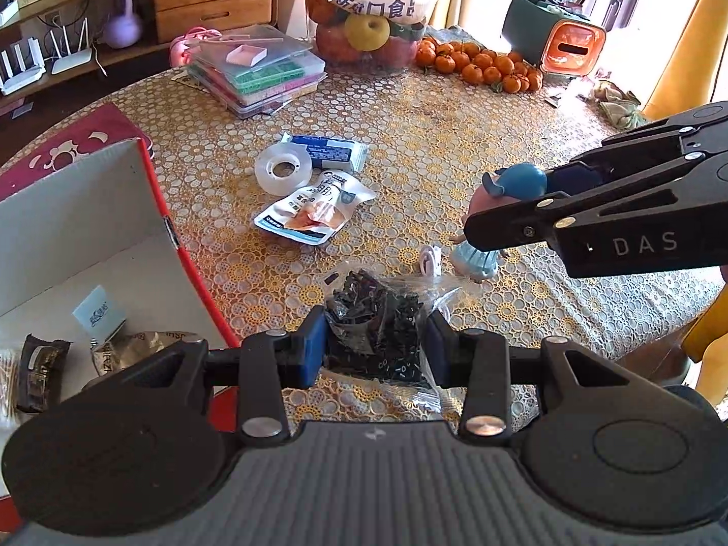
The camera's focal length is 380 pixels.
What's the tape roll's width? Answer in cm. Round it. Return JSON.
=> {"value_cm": 6}
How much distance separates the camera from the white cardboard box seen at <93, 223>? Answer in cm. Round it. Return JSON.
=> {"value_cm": 26}
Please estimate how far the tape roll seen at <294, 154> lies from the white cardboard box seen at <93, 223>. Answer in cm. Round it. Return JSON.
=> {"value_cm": 21}
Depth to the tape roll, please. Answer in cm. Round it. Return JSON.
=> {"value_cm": 39}
